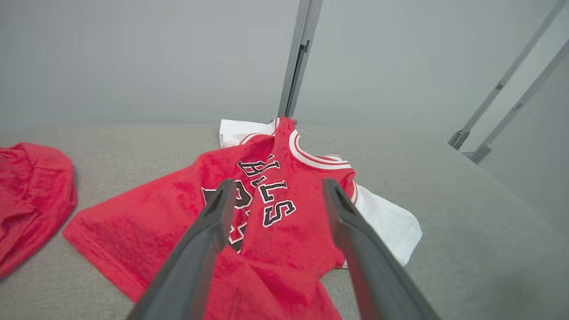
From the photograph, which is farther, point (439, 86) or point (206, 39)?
point (439, 86)

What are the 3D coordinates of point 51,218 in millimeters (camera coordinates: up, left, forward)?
(-53, 256, 222)

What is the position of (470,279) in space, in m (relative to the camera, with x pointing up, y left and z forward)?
(-0.158, -0.264, 0.295)

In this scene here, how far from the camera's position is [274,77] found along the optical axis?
70.6cm

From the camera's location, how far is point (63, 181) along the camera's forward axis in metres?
0.254

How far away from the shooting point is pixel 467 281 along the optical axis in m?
0.292

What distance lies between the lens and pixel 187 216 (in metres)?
0.229

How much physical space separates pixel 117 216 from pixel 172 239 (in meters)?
0.074

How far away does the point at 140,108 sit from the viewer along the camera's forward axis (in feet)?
2.108

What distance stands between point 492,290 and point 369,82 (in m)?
0.734

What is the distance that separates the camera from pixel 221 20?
56.2 cm

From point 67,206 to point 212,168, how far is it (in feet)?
0.559

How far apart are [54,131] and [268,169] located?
39.5 cm

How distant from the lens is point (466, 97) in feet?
3.280

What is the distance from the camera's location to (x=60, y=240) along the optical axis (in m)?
0.219

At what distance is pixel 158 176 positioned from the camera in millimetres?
313

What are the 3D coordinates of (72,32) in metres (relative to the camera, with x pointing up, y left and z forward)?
(0.328, 0.509, 0.482)

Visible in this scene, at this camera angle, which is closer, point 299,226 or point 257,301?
point 257,301

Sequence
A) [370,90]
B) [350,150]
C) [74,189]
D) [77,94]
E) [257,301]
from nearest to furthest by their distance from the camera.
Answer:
1. [257,301]
2. [74,189]
3. [350,150]
4. [77,94]
5. [370,90]

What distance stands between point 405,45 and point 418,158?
19.57 inches

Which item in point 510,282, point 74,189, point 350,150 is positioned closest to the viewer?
point 74,189

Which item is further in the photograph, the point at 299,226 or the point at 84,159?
the point at 84,159

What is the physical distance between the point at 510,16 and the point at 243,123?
3.715ft
